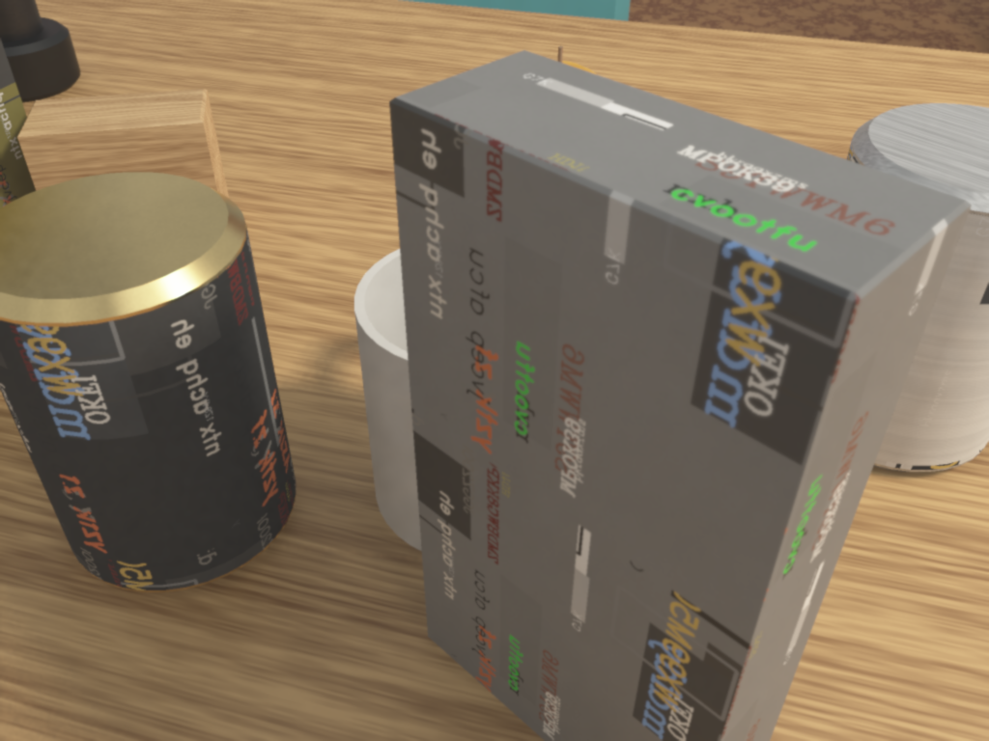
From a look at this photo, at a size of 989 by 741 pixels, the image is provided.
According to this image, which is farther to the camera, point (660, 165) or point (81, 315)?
point (81, 315)

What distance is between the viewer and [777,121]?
22.07 inches

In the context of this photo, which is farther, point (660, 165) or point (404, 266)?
point (404, 266)

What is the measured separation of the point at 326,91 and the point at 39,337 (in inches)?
16.48

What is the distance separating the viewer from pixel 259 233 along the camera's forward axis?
45.2cm

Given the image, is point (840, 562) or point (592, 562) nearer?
point (592, 562)

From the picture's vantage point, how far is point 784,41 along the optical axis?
673 mm

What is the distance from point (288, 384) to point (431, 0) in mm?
1281

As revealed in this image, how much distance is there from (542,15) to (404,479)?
54.4cm

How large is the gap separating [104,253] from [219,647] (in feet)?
0.391

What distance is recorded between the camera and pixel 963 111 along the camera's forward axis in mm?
301

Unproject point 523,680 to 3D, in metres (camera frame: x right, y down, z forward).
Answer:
(0.008, 0.081, 0.236)

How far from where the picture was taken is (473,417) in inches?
7.63

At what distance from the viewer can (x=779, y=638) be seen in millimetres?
180

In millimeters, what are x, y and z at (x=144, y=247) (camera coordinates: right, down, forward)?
(-90, -32, 232)

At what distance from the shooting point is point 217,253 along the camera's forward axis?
232 millimetres

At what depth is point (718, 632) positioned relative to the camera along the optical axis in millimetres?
167
